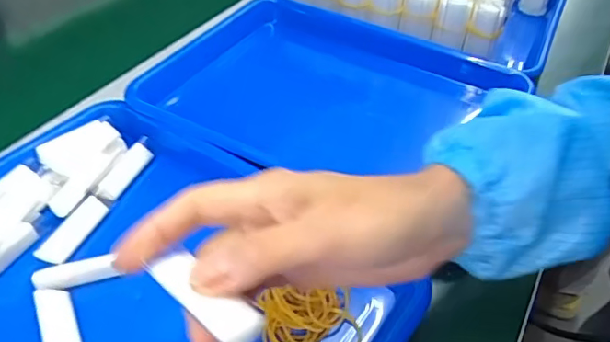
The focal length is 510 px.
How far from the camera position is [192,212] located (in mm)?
255

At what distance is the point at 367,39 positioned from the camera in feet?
1.831

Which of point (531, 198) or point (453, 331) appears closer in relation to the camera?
point (531, 198)

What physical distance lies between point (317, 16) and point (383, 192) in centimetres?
38.2

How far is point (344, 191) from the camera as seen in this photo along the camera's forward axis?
241mm

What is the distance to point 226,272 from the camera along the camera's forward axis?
224 mm

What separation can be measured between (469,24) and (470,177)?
12.92 inches

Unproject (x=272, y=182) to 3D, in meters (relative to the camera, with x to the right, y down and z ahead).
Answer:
(-0.015, 0.006, 0.249)

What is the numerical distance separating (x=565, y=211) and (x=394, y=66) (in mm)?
322

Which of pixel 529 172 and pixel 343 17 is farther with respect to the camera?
pixel 343 17

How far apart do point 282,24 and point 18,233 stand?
360 mm

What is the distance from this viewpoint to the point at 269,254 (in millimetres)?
224

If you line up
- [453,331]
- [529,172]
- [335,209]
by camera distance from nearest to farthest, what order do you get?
[335,209]
[529,172]
[453,331]

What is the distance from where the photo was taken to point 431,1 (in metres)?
0.535

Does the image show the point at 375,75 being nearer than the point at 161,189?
No

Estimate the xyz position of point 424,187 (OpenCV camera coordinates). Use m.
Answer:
(0.060, 0.008, 0.252)

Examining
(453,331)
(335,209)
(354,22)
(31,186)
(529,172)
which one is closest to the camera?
(335,209)

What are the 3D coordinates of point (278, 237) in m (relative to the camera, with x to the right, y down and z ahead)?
(-0.011, 0.029, 0.224)

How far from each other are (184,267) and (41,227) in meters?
0.197

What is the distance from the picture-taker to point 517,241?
0.858 ft

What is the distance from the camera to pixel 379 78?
22.93 inches

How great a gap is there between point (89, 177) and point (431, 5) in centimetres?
37.3

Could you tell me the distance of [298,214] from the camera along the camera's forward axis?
24.4cm
